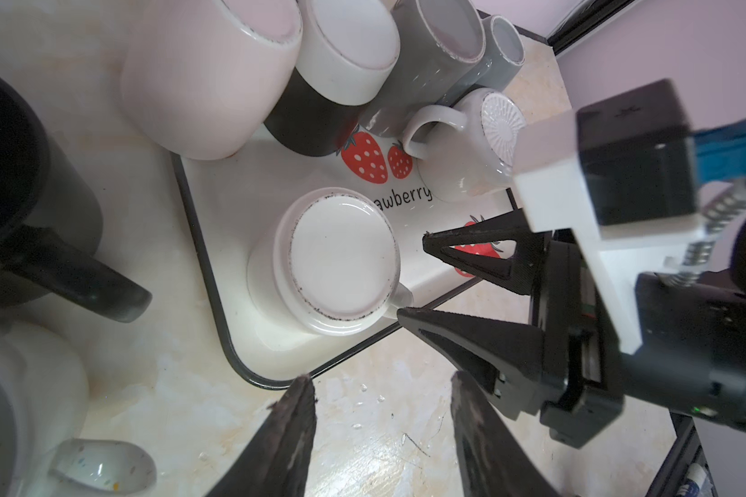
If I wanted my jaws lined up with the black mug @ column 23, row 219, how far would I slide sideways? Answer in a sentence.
Laterally, the black mug @ column 23, row 219 lies away from the gripper tips by 12.1 cm left.
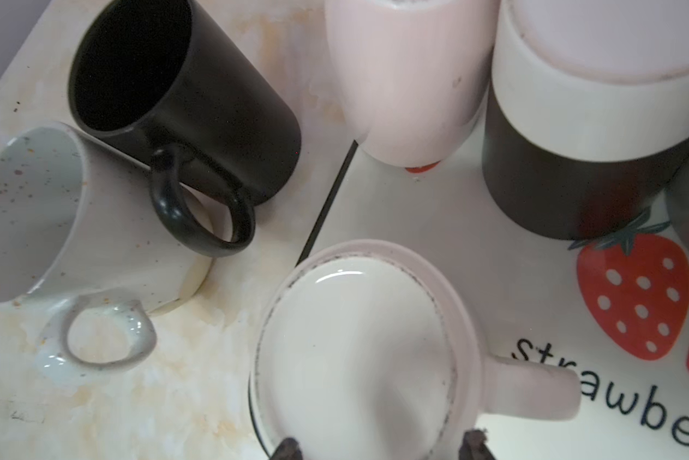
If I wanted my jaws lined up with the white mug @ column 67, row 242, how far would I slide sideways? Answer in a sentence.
Laterally, the white mug @ column 67, row 242 lies away from the gripper tips by 13.4 cm left.
